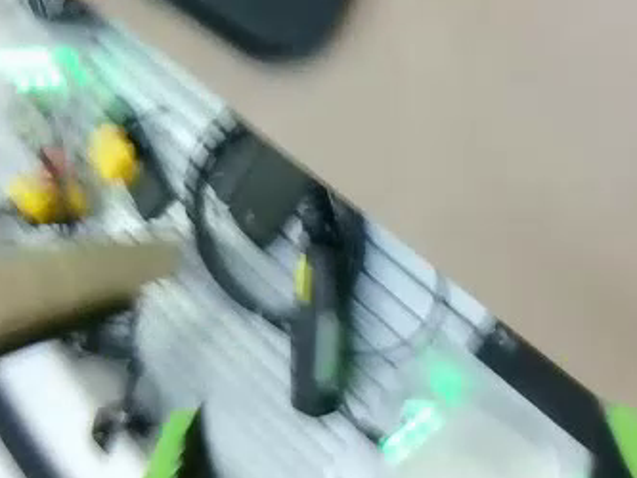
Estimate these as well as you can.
farthest of the point at (316, 67) and the point at (220, 387)	the point at (220, 387)
depth reading for the point at (167, 306)	84 cm
estimated depth of the point at (307, 381)	66 cm
the point at (222, 16) camera depth	51 cm
